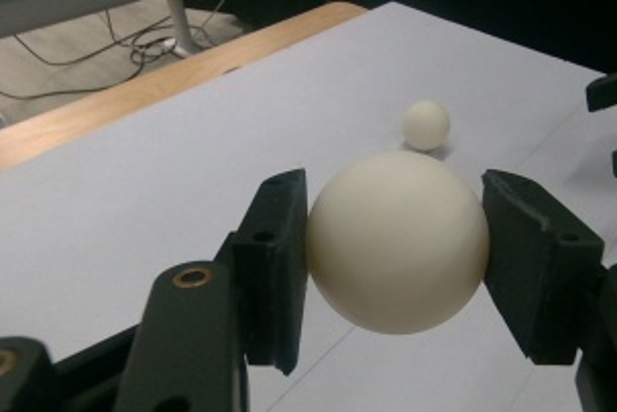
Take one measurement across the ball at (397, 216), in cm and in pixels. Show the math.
Real size ≈ 4.4 cm
Opposite edges: (397, 151), (397, 333)
Size in pixels = 333 - 151 = 182 px
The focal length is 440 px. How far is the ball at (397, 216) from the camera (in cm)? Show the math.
Depth = focal length · real size / size in pixels = 440 · 4.4 / 182 = 10.6 cm
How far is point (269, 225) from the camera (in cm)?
8.7
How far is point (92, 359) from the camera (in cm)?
7.3
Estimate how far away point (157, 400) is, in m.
0.053
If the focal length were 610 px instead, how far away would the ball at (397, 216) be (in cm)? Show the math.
Depth = focal length · real size / size in pixels = 610 · 4.4 / 182 = 14.7 cm
